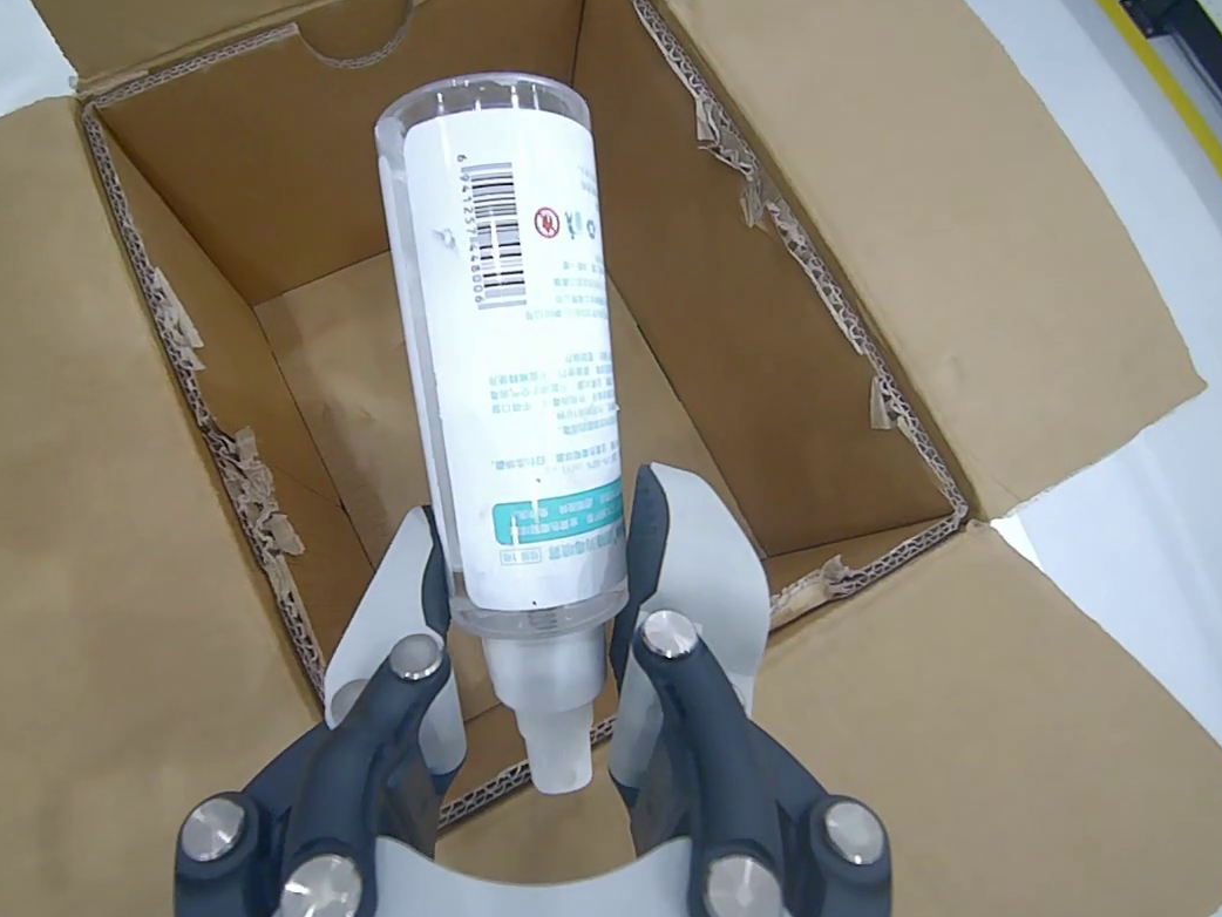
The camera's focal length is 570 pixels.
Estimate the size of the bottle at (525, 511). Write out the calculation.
True size ≈ 13.7 cm
Edge pixels: (477, 75), (556, 791)
Size in the image = √((556 - 477)² + (791 - 75)²) = 720 px
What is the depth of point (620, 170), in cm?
31.0
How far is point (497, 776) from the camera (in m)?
0.172
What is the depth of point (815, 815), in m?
0.069
